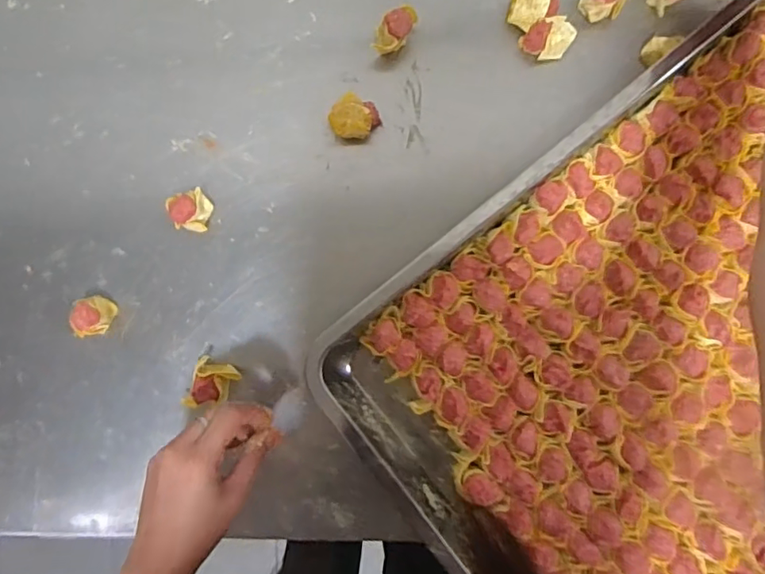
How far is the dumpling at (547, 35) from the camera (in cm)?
50.9
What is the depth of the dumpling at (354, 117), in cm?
52.2
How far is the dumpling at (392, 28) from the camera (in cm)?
52.0
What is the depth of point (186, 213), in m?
0.507
